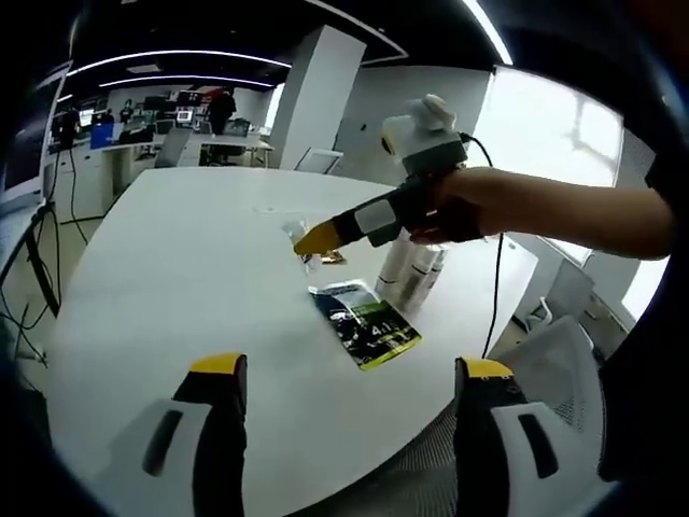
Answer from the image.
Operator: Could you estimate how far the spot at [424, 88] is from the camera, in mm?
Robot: 2396
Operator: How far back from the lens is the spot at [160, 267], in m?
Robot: 0.279
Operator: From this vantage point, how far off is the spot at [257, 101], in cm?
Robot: 481.6
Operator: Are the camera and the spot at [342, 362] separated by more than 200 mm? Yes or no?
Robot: yes
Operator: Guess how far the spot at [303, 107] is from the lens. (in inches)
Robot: 93.1
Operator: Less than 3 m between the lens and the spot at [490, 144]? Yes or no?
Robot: yes
